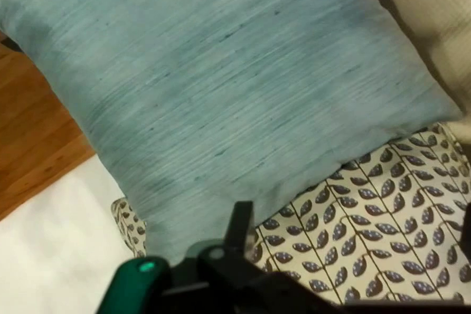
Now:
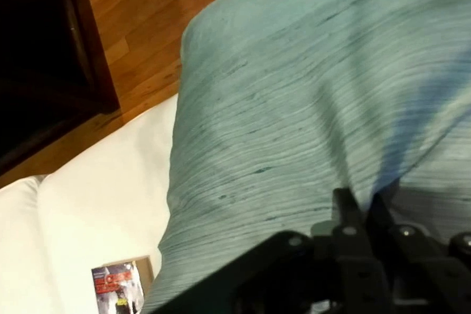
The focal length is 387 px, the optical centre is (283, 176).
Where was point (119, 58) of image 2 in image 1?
out of view
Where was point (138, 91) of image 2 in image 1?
[13, 190]
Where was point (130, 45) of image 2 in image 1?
[0, 143]
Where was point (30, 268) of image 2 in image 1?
out of view
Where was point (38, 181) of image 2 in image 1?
out of view
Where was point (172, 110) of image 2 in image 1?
[61, 191]
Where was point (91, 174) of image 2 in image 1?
out of view
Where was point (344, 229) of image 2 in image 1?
on the gripper
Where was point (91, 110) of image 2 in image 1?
out of view
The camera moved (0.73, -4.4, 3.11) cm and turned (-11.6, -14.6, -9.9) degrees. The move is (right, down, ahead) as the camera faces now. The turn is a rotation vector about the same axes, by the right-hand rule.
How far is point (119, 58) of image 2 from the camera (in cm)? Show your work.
In image 1: out of view, so can't triangulate
Estimated depth ~ 134.8 cm
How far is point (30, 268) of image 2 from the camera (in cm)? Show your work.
In image 1: out of view, so can't triangulate
Estimated depth ~ 79.4 cm
